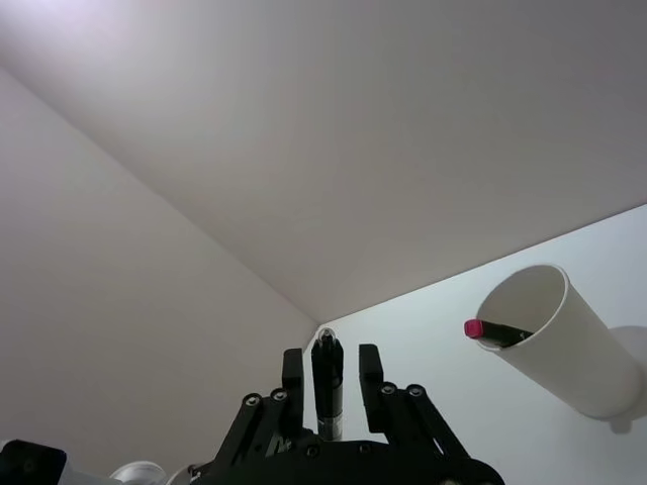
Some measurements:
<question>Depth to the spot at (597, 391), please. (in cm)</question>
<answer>34.3</answer>
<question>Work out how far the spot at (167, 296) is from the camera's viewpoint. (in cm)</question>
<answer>88.9</answer>
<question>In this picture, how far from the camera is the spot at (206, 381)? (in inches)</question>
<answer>34.3</answer>
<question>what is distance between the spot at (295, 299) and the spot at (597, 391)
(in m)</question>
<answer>0.743</answer>
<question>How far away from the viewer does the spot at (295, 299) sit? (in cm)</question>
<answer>101.6</answer>
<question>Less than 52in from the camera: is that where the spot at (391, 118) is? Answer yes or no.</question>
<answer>Yes.</answer>
